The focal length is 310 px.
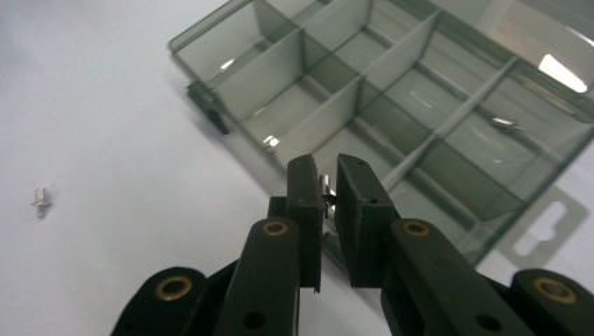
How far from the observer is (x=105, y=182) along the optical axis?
0.197m

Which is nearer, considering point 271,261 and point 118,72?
point 271,261

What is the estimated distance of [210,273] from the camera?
6.69 inches

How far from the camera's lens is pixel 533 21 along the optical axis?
21.0cm

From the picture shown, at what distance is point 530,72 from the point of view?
0.156m

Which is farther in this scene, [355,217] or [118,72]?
[118,72]

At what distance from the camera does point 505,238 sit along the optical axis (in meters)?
0.126

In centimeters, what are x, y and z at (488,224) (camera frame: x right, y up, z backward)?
(9.7, -2.9, -15.3)

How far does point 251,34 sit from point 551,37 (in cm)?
20.5

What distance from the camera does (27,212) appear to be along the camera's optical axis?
19.4 cm

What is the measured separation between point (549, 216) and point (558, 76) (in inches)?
3.80

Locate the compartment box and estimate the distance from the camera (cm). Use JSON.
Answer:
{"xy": [391, 105], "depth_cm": 15.5}

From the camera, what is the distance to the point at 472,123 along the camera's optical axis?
187 millimetres

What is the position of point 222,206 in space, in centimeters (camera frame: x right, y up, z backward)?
(-4.5, -2.3, -18.4)

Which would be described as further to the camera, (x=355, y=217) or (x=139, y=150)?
(x=139, y=150)

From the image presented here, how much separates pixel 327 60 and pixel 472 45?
8.4cm

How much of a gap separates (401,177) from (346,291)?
0.069 meters

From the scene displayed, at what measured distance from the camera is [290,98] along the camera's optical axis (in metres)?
0.206
